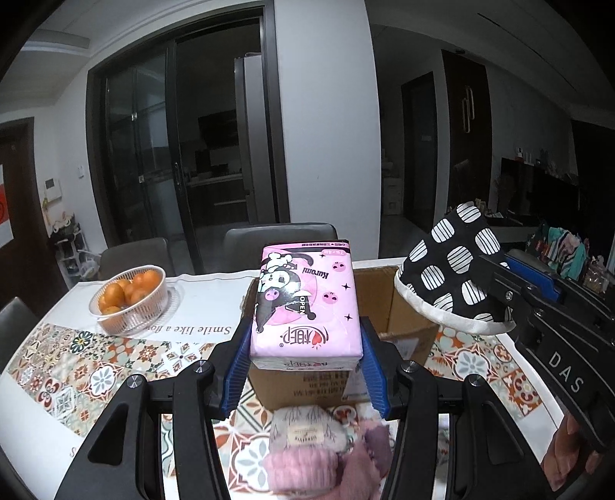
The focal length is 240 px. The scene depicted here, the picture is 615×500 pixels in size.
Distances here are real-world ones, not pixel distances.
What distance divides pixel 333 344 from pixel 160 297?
0.569 meters

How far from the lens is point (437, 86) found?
179.2cm

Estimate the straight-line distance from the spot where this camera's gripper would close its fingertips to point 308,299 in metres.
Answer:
0.027

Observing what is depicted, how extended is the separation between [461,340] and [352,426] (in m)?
0.280

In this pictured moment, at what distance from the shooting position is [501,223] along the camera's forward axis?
190.2cm

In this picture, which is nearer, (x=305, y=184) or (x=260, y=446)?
(x=260, y=446)

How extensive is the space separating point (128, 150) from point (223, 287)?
1570 mm

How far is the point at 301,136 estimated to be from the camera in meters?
1.251

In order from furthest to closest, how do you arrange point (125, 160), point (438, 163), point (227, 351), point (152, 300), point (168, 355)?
point (438, 163), point (125, 160), point (152, 300), point (168, 355), point (227, 351)

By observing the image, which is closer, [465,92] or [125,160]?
[125,160]

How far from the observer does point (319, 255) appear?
12.6 cm

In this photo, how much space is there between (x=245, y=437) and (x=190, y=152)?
387.4 centimetres

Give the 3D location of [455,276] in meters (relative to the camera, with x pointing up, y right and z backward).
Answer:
(-0.010, 0.103, -0.137)

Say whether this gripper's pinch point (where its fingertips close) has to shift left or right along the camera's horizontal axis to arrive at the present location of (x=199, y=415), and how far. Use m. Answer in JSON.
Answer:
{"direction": "left", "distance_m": 0.030}

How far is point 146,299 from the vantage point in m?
0.458

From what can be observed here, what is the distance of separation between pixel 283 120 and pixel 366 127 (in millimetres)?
500

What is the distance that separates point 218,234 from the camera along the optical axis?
304.4 cm

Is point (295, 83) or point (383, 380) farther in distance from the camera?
point (295, 83)

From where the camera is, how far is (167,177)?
1.414 metres

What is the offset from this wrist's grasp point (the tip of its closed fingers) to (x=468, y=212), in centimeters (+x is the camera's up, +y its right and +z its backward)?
(6.9, 11.5, -0.4)

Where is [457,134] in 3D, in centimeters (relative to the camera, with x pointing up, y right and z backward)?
(133.7, 161.1, -184.4)

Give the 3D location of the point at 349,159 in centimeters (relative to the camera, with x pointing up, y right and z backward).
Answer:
(61.8, 27.3, -132.0)

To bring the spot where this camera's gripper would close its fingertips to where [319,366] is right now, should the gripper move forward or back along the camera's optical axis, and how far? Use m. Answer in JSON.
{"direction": "back", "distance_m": 0.028}

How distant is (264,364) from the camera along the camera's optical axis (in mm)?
100

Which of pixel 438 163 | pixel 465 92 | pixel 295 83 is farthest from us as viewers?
pixel 438 163

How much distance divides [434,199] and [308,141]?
2006 mm

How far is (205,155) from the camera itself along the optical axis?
318.2cm
